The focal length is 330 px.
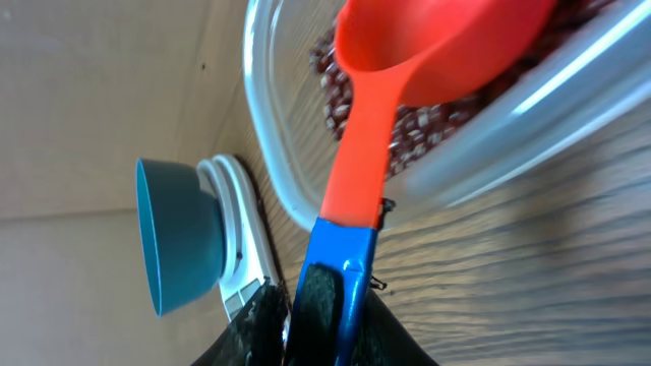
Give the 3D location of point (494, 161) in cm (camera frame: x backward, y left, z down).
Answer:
(-6.9, -3.6, -0.4)

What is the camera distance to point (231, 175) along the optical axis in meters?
0.353

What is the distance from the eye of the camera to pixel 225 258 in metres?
0.341

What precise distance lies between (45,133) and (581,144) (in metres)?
0.760

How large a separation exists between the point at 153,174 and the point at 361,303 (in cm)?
29.0

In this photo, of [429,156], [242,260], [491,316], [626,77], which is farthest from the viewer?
[242,260]

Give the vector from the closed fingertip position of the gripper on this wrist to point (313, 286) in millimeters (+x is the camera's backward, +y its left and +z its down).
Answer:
(19, 2, -11)

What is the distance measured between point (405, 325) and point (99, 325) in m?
1.054

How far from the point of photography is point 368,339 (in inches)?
2.66

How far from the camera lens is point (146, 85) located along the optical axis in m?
0.564

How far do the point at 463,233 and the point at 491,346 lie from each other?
0.051 m

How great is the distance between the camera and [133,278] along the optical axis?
1.001m

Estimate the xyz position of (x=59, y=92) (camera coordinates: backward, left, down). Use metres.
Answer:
(-0.515, 0.414, -0.141)

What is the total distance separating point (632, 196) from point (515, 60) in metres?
0.057

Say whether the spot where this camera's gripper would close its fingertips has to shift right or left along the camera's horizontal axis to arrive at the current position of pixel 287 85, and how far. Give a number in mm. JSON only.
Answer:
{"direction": "left", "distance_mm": 30}

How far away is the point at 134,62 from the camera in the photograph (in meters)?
0.511

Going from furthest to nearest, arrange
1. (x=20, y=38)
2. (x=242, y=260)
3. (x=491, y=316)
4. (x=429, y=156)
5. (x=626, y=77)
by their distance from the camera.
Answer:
(x=20, y=38) → (x=242, y=260) → (x=491, y=316) → (x=429, y=156) → (x=626, y=77)

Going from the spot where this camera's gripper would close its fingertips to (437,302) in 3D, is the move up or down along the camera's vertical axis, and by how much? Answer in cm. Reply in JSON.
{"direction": "down", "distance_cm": 2.8}

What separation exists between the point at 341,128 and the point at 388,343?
107mm

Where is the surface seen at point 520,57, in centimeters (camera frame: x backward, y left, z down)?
(-10.3, -6.2, -3.9)

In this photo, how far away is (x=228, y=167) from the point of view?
1.180ft

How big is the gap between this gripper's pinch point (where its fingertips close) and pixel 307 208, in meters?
0.042

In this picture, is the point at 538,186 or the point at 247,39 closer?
the point at 538,186

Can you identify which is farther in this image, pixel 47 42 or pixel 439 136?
pixel 47 42

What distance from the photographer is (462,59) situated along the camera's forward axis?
94 mm

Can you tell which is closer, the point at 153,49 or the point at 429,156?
the point at 429,156

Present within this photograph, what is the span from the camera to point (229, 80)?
1.323 ft
